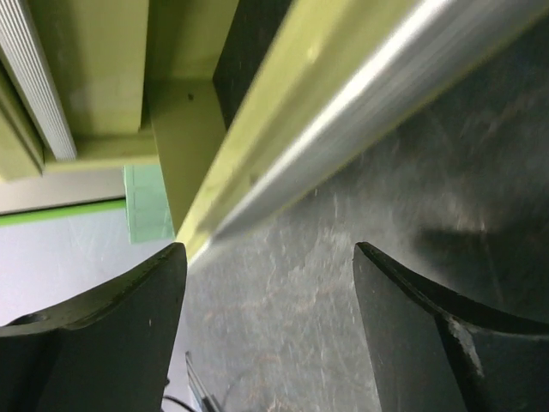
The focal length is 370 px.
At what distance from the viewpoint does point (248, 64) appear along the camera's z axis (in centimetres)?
23.3

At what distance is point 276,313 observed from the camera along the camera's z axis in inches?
11.50

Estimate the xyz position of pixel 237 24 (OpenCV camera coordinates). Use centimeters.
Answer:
(-2.4, -11.7, 23.9)

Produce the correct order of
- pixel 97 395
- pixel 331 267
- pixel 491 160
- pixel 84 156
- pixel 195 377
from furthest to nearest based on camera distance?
1. pixel 195 377
2. pixel 84 156
3. pixel 331 267
4. pixel 491 160
5. pixel 97 395

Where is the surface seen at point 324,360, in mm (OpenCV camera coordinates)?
(31, 94, 227)

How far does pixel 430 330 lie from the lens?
0.075m

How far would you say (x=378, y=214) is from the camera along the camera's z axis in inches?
6.42

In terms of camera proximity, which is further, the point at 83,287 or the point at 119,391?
the point at 83,287

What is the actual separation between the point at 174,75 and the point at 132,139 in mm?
57

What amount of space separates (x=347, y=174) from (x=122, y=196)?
1.559ft

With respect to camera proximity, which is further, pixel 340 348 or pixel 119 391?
pixel 340 348

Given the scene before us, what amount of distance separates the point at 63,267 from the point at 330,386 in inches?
28.48

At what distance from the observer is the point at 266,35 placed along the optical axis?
20.7 cm

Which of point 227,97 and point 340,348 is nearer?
point 340,348

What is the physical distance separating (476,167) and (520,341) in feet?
0.267

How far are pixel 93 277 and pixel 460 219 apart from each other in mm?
818

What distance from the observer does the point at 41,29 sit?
152 mm

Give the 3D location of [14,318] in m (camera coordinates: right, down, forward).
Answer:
(-0.516, 0.224, 0.727)

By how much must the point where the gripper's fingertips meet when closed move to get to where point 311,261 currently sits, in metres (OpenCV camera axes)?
(0.025, 0.016, 0.077)

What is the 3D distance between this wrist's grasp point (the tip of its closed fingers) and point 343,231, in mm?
55

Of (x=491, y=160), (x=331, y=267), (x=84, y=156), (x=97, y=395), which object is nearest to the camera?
(x=97, y=395)

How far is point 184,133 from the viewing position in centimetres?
26.4

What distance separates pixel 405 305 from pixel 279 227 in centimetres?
17.8

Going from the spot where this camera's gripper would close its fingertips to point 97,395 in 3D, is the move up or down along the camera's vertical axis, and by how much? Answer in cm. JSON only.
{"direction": "down", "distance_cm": 2.0}

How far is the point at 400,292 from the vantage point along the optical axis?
9.3 centimetres

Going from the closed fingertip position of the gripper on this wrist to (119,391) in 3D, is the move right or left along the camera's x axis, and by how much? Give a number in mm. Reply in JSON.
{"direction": "left", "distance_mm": 33}

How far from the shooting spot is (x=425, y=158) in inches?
5.33
